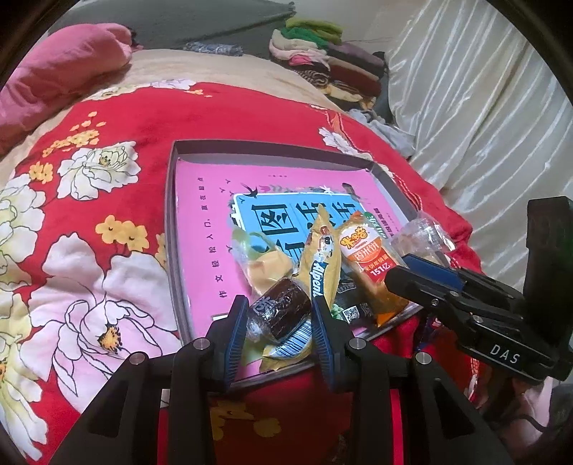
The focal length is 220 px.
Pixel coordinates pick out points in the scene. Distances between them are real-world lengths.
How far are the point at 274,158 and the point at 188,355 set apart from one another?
0.243 m

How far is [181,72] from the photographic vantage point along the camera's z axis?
1.650 feet

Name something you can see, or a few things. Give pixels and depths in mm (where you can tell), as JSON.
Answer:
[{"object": "yellow Alpenliebe packet", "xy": [324, 258], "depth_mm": 141}, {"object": "pale yellow-green snack pack", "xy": [259, 260], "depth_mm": 149}, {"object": "orange rice-cracker packet", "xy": [372, 264], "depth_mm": 162}, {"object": "white curtain", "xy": [484, 107]}, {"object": "dark brown wrapped snack", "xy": [283, 314], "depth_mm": 118}, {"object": "shallow grey box", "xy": [171, 215]}]

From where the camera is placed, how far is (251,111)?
0.368m

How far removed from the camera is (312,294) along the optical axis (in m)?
0.129

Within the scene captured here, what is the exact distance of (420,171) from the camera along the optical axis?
4.066 feet

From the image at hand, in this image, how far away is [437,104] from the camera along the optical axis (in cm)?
105.1

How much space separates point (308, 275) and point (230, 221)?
9.3cm

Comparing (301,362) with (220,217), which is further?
(220,217)

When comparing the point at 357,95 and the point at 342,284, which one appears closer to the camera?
the point at 342,284

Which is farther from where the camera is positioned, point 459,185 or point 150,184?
point 459,185

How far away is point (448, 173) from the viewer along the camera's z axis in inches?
43.30

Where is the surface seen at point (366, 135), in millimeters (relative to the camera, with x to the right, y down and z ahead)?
(234, -305, 526)

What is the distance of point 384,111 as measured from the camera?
1.420 m

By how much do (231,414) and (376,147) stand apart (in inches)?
22.72

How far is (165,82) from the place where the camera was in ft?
1.155

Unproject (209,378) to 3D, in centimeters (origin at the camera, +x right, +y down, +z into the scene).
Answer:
(-2.5, 4.6, 6.4)

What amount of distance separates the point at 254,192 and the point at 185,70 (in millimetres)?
697
